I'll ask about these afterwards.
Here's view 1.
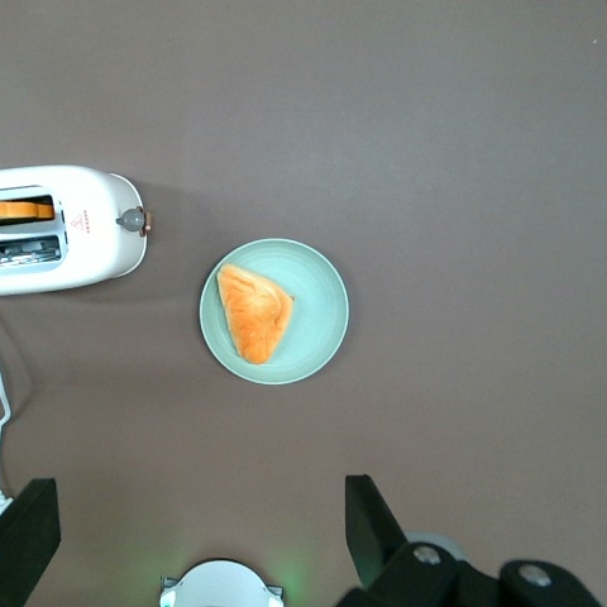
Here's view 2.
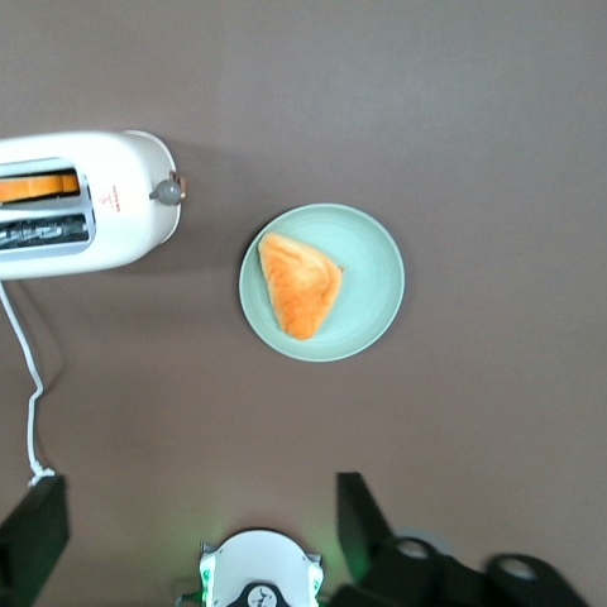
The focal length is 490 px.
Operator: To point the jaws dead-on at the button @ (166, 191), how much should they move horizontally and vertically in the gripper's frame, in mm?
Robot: 58 millimeters to the left and 120 millimeters up
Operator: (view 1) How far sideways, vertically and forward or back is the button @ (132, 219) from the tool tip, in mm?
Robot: 104 millimeters to the left, 96 millimeters up and 380 millimeters forward
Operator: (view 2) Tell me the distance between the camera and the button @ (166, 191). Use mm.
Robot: ~458 millimeters
